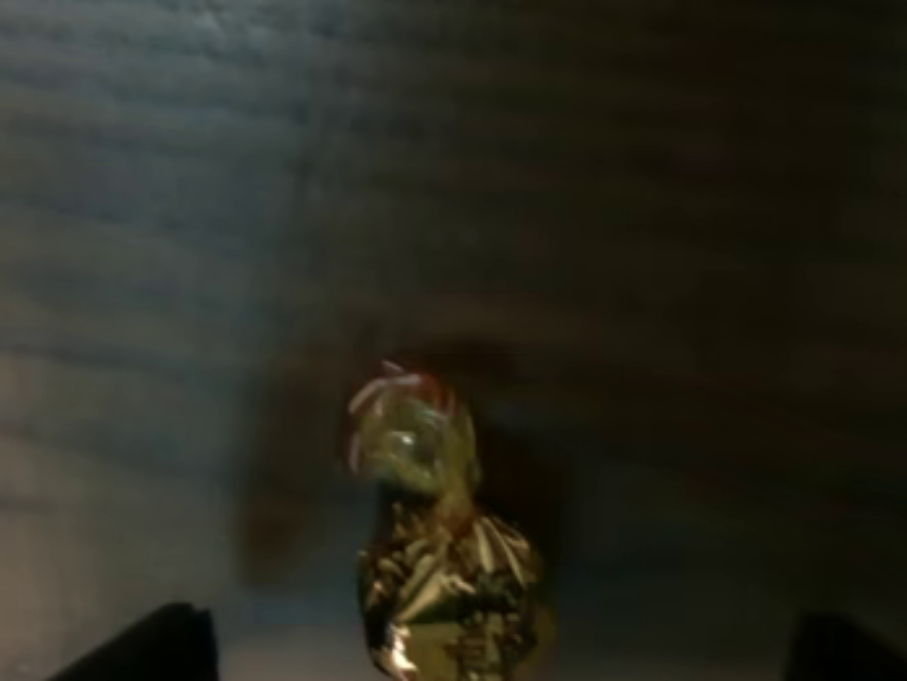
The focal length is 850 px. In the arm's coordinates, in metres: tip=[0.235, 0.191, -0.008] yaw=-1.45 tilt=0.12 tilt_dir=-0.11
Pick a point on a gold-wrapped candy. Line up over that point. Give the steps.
Gold-wrapped candy: at (445, 583)
Spot straight below the gripper: (521, 603)
Offset right in the image ~ -0.008 m
Offset up in the image ~ 0.006 m
Image right, in the arm's axes = (cos(yaw), sin(yaw)) = (cos(-1.45), sin(-1.45)) = (0.121, -0.993)
Image up, in the arm's axes = (-sin(yaw), cos(yaw)) = (0.993, 0.121)
Move = offset right * image right + offset up * image up = -0.008 * (0.121, -0.993) + 0.006 * (0.993, 0.121) = (0.005, 0.009) m
New position = tip + move = (0.235, 0.191) + (0.005, 0.009) = (0.240, 0.200) m
Length of the move = sqrt(0.005**2 + 0.009**2) = 0.010 m
Lined up to begin with (within 0.02 m)? 0.010 < 0.02, so yes
